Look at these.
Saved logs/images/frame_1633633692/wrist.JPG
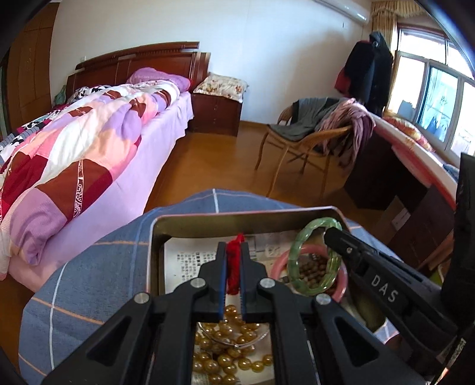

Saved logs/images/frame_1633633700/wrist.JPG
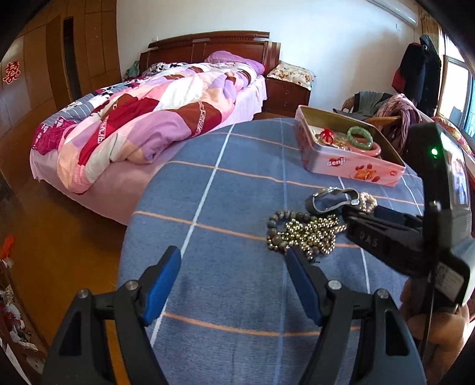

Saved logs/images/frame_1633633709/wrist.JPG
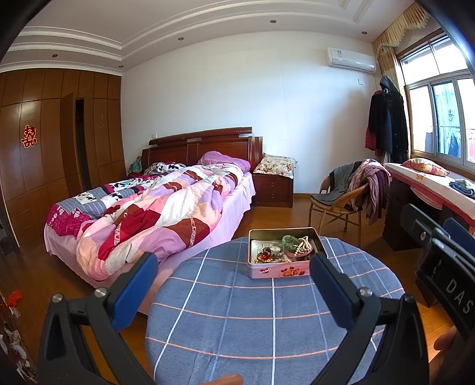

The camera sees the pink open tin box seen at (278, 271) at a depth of 0.396 metres.
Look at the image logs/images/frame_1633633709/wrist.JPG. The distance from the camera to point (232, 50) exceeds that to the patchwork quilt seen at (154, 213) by 1.170 metres.
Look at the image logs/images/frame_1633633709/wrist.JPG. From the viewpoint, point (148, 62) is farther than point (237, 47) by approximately 0.389 metres.
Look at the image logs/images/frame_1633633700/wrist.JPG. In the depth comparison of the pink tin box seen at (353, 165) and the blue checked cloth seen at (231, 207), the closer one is the blue checked cloth.
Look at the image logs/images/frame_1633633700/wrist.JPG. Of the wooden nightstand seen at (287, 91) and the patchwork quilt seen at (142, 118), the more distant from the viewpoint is the wooden nightstand.
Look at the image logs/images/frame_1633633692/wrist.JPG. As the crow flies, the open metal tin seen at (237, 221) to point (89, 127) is 0.667 metres.
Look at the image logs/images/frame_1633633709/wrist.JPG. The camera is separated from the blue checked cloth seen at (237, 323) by 0.290 metres.
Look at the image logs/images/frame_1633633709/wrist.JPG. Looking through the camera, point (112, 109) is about 2.673 metres away.
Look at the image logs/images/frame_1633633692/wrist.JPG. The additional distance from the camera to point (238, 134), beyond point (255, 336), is 1.810 metres.
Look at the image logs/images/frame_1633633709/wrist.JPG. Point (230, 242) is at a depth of 0.547 metres.
